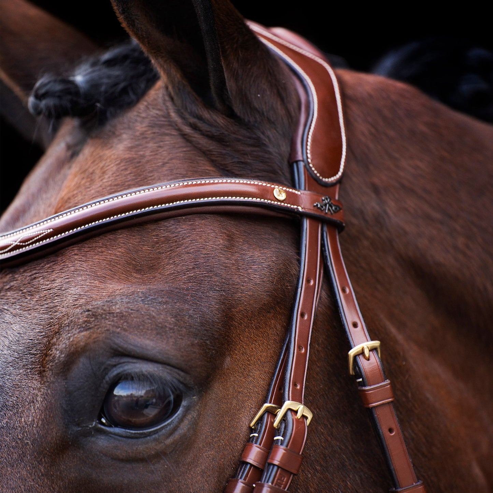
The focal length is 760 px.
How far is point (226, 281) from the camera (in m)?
0.451
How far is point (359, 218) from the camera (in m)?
0.522
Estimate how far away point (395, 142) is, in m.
0.559
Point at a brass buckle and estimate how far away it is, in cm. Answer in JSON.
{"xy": [293, 407], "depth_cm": 43.9}
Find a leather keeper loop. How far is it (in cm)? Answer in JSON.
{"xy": [376, 394], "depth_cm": 45.9}
